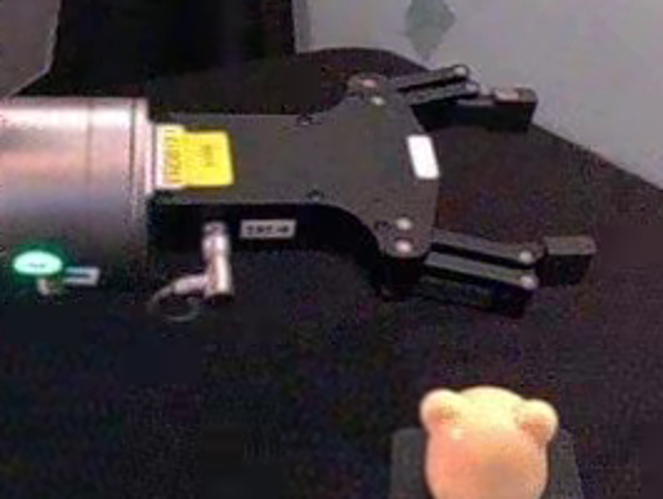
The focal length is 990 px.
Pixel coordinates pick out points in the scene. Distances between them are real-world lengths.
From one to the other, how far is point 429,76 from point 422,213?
0.254 ft

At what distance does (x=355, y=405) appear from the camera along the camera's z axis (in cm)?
43.6

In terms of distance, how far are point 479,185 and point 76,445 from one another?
30.6 cm

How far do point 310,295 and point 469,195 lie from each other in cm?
14.9

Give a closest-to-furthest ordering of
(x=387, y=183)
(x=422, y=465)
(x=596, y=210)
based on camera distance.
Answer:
(x=422, y=465), (x=387, y=183), (x=596, y=210)

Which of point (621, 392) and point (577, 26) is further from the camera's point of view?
point (577, 26)

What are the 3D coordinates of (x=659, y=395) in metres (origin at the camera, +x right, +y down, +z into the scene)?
(0.147, 0.066, 0.437)

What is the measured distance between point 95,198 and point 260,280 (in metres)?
0.222

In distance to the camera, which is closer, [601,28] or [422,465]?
[422,465]

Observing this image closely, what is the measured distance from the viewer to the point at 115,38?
929mm

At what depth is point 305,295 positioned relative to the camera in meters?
0.513

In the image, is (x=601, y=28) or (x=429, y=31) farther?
(x=429, y=31)

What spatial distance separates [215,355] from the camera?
47.1 centimetres

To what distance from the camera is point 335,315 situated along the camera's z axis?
49.9 centimetres

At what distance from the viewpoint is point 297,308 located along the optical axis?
0.504 metres

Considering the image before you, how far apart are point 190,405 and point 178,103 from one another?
0.357 metres

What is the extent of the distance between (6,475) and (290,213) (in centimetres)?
16.6

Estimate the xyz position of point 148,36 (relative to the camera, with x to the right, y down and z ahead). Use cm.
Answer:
(-17.3, -20.4, 94.1)

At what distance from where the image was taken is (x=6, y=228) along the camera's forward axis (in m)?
0.309

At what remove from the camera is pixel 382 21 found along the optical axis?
0.852m

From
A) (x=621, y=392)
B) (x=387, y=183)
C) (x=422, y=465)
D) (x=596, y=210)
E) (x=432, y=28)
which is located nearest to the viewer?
(x=422, y=465)

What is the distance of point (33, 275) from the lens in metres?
0.327

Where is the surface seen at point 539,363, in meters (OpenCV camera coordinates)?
(0.098, 0.053, 0.459)
